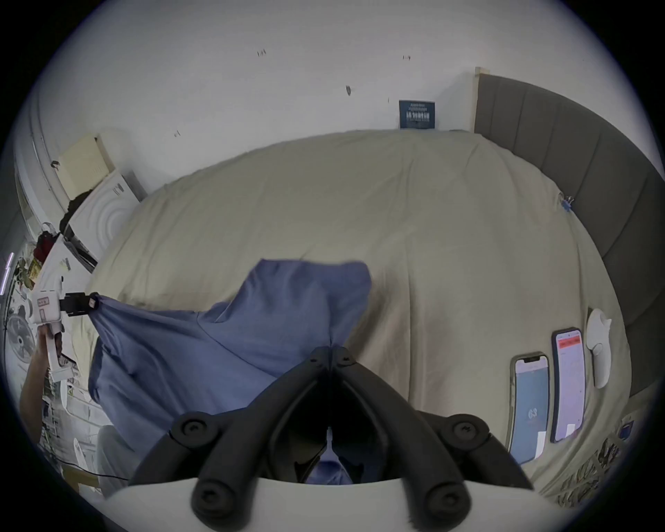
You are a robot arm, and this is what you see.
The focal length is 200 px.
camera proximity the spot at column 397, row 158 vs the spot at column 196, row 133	The spot at column 397, row 158
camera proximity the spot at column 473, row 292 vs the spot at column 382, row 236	The spot at column 473, row 292
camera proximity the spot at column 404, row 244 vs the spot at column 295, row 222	The spot at column 404, row 244
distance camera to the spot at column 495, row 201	296 mm
